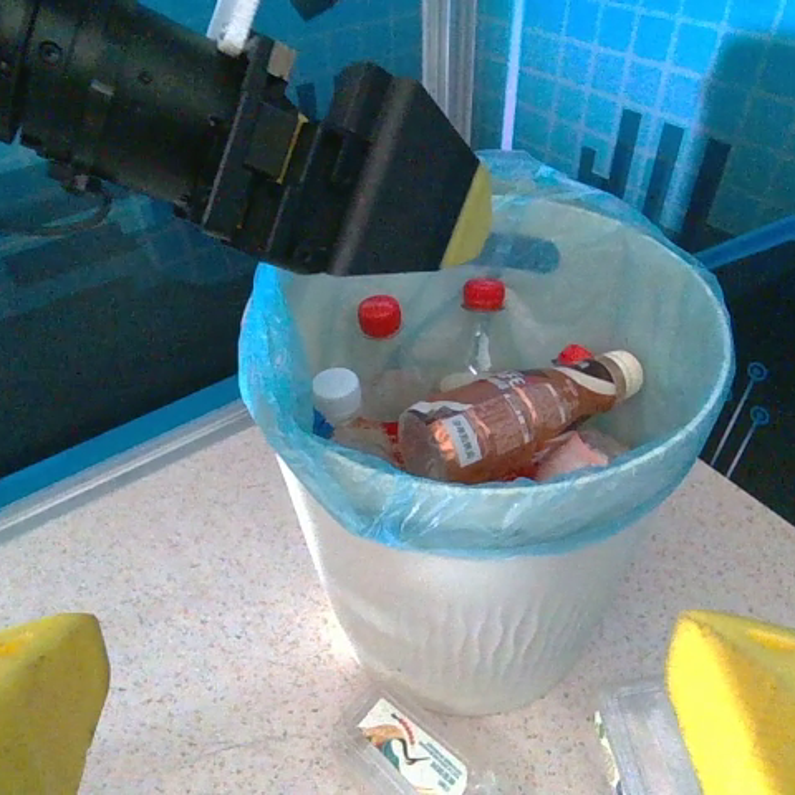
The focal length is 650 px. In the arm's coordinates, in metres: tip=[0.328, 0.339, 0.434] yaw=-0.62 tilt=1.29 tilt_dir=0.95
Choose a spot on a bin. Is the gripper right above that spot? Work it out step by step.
Bin: at (489, 582)
Going straight down, the gripper lands: below the image
Error right in the image ≈ 0.047 m
Error up in the image ≈ 0.133 m
Image right, in the arm's axes = (cos(yaw), sin(yaw)) = (cos(-0.62), sin(-0.62)) = (0.814, -0.581)
Image up, in the arm's axes = (-sin(yaw), cos(yaw)) = (0.581, 0.814)
Move = error right × image right + error up × image up = 0.047 × (0.814, -0.581) + 0.133 × (0.581, 0.814) = (0.116, 0.081) m
Goal = tip + move = (0.328, 0.339) + (0.116, 0.081) = (0.444, 0.420) m
Distance to move = √(0.116² + 0.081²) = 0.141 m
Lined up (within 0.02 m)? 0.141 ≥ 0.02, so no
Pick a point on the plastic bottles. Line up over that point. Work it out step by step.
Plastic bottles: at (505, 424)
Going straight down, the gripper lands: below the image
Error right in the image ≈ 0.065 m
Error up in the image ≈ 0.219 m
Image right, in the arm's axes = (cos(yaw), sin(yaw)) = (cos(-0.62), sin(-0.62)) = (0.814, -0.581)
Image up, in the arm's axes = (-sin(yaw), cos(yaw)) = (0.581, 0.814)
Move = error right × image right + error up × image up = 0.065 × (0.814, -0.581) + 0.219 × (0.581, 0.814) = (0.180, 0.141) m
Goal = tip + move = (0.328, 0.339) + (0.180, 0.141) = (0.508, 0.480) m
Distance to move = √(0.180² + 0.141²) = 0.229 m
Lined up already (within 0.02 m)? 0.229 ≥ 0.02, so no
